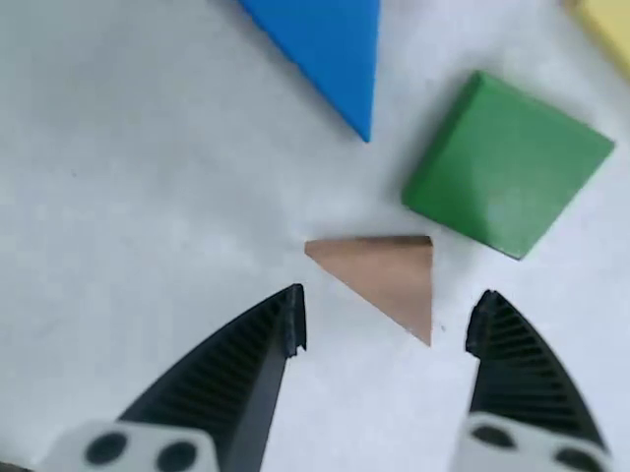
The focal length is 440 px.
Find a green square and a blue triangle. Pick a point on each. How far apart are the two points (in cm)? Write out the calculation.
Green square: at (506, 161), depth ~ 10.9 cm
Blue triangle: at (327, 36), depth ~ 9.7 cm
Gap in the image plane ~ 5.1 cm
Depth gap = 10.9 - 9.7 = 1.2 cm
Straight-line distance = sqrt(gap in the image plane**2 + depth gap**2) = sqrt(5.1**2 + 1.2**2) = 5.2 cm
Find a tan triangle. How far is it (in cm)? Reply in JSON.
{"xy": [386, 269], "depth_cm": 12.9}
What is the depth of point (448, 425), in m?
0.159
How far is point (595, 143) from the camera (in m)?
0.105
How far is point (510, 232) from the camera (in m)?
0.119
